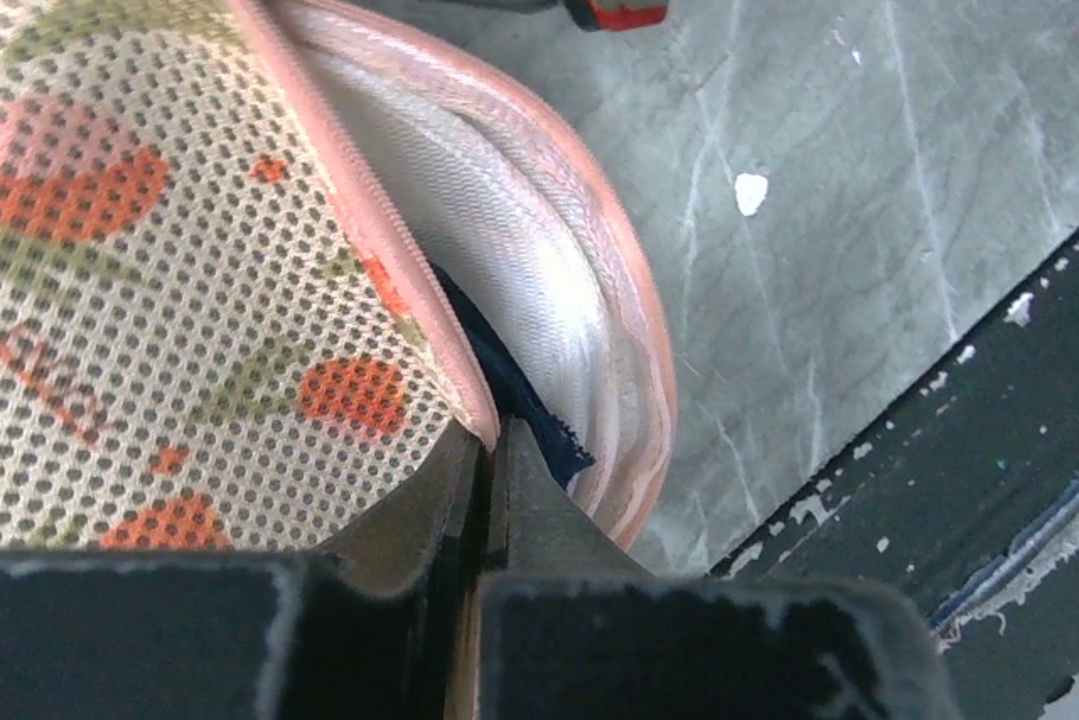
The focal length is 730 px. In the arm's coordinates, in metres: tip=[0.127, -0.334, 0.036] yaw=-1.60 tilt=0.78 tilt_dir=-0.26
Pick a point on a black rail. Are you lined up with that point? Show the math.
Black rail: at (995, 427)
Where the gripper would land if lowered straight down: (476, 400)
Gap right in the image ≈ 0.149 m
Gap up in the image ≈ -0.013 m
Image right, in the arm's axes = (cos(yaw), sin(yaw)) = (cos(-1.60), sin(-1.60)) = (-0.029, -1.000)
Image up, in the arm's axes = (-sin(yaw), cos(yaw)) = (1.000, -0.029)
Move = gap right × image right + gap up × image up = 0.149 × (-0.029, -1.000) + (-0.013) × (1.000, -0.029) = (-0.017, -0.149) m
Target = tip + move = (0.127, -0.334) + (-0.017, -0.149) = (0.110, -0.483) m
Distance to move = √((-0.017)² + (-0.149)²) = 0.150 m
Lined up (within 0.02 m)? 0.150 ≥ 0.02, so no
